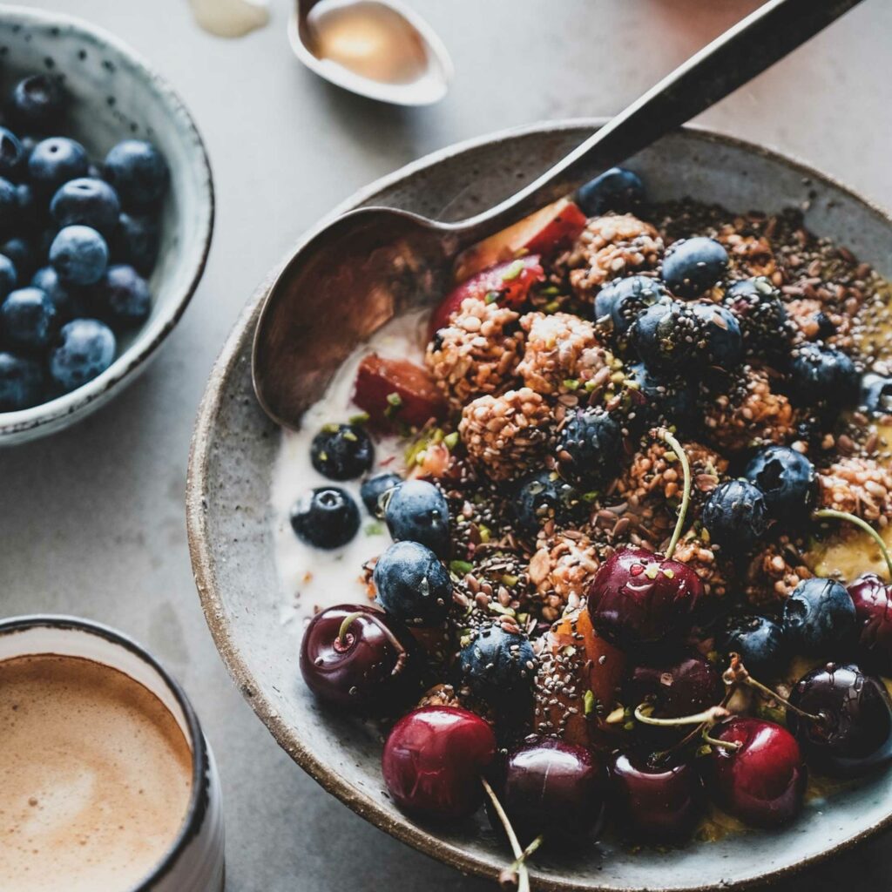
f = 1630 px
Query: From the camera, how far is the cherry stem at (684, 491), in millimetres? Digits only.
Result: 334
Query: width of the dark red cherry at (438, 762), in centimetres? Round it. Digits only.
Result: 2
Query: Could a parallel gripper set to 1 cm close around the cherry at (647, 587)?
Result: No.
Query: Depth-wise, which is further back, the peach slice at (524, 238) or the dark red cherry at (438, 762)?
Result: peach slice
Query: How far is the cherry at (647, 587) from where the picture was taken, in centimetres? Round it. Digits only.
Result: 32
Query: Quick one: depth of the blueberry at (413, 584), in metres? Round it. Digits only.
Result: 0.34
